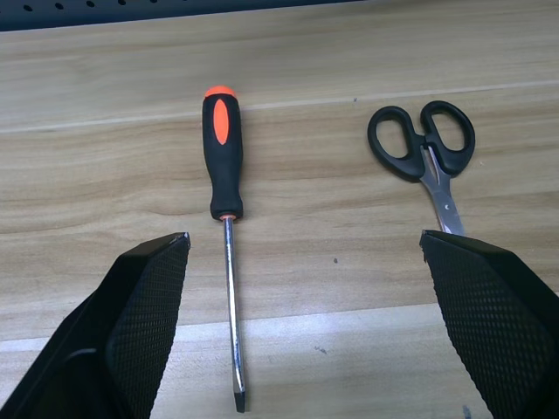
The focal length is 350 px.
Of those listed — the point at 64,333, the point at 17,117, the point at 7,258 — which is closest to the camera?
the point at 64,333

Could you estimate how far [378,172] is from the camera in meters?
0.22

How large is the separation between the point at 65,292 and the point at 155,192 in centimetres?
7.7

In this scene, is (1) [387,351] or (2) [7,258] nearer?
(1) [387,351]

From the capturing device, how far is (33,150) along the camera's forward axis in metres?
0.23

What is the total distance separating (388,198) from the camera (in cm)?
21.0

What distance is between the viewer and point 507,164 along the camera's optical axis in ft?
0.70

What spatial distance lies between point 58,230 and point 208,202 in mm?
94

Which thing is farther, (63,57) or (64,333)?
(63,57)

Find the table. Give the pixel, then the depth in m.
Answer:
(349, 51), 0.258 m

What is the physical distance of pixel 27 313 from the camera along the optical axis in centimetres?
19.0

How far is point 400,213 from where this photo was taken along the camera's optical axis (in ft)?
0.68

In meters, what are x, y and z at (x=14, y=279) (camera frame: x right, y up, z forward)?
(-0.155, -0.040, 0.198)

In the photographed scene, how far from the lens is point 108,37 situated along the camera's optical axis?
0.27 meters

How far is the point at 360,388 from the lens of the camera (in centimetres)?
17.0

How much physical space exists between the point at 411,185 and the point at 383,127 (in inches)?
1.80

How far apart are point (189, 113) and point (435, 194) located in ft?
0.56

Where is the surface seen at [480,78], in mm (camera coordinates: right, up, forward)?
(145, 95, 244)
